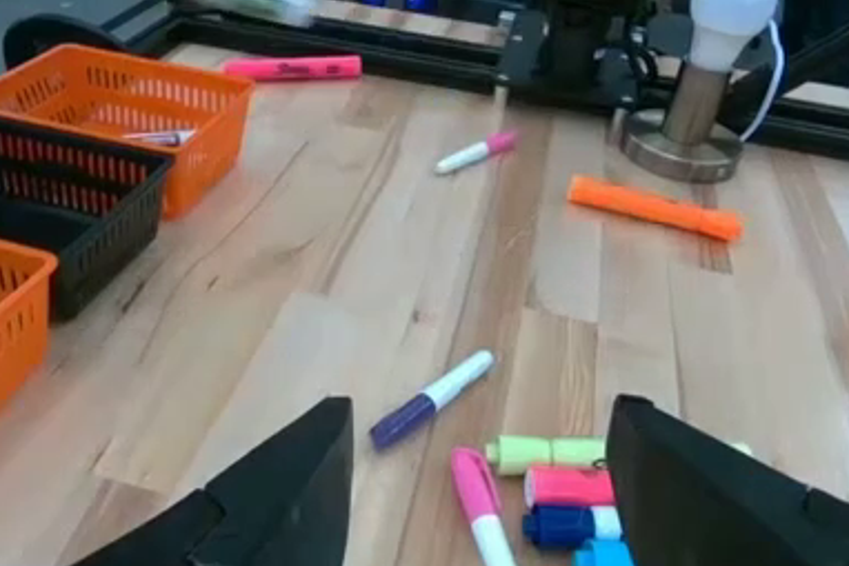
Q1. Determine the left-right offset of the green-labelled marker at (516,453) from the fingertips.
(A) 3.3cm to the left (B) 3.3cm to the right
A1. B

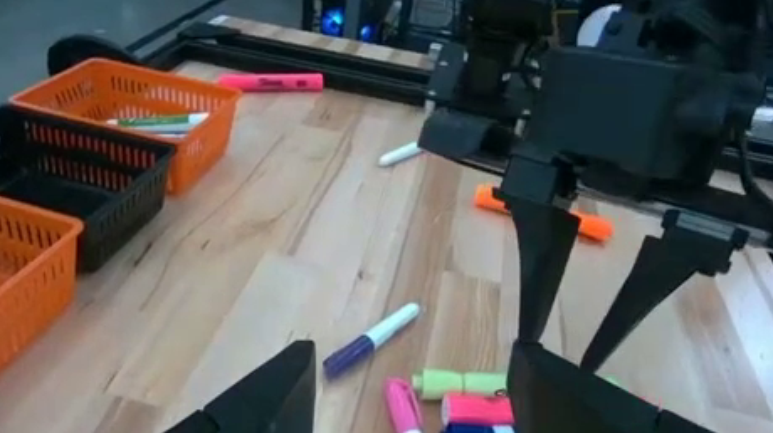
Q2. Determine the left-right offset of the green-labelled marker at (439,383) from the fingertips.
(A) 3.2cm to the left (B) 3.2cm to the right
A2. B

